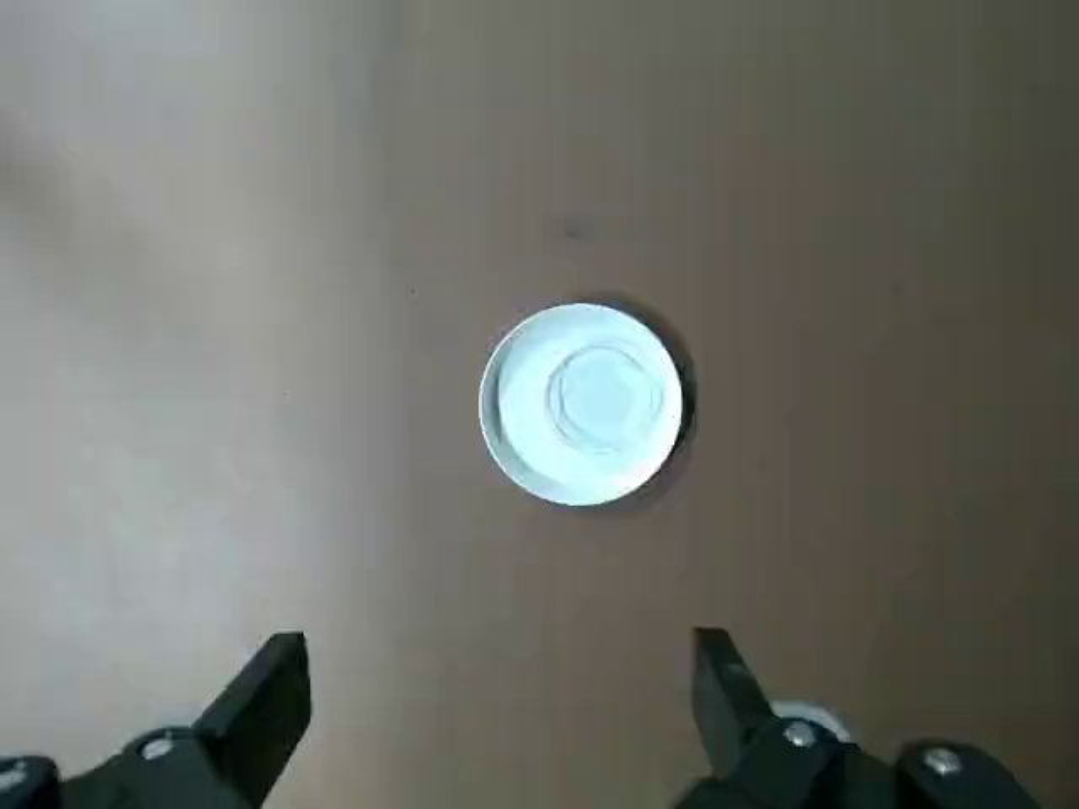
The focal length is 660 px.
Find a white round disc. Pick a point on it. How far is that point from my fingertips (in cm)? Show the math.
Where the fingertips would meet: pixel (505, 636), depth: about 15.6 cm
White round disc: pixel (579, 386), depth: about 60.7 cm
Ahead = object depth - fingertip depth = 60.7 - 15.6 = 45.1 cm
Right of the fingertips: about 4.3 cm
Down from the fingertips: about -7.4 cm
Straight-line distance = sqrt(ahead^2 + right^2 + down^2) = sqrt(45.1^2 + 4.3^2 + (-7.4)^2) = 45.9 cm
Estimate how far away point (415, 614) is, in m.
0.64
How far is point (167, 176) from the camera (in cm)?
59.2
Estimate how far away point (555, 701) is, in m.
0.65
